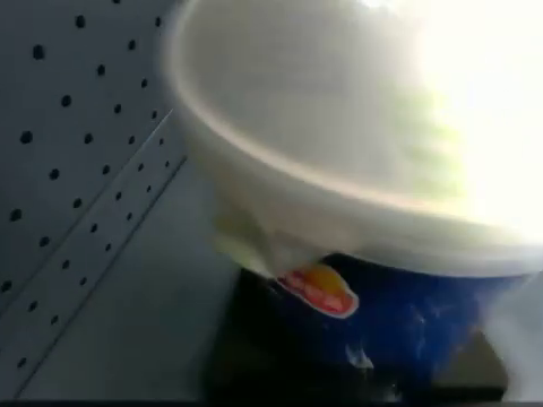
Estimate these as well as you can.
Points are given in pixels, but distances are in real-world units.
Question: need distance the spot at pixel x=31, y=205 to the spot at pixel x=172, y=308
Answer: Around 0.092 metres.

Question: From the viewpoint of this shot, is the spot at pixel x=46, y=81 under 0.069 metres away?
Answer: no

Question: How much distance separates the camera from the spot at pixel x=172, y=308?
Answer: About 0.222 metres.

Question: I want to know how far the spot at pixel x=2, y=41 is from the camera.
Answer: About 0.141 metres.

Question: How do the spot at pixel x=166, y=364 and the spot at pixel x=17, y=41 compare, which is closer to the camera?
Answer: It's the spot at pixel x=17, y=41.

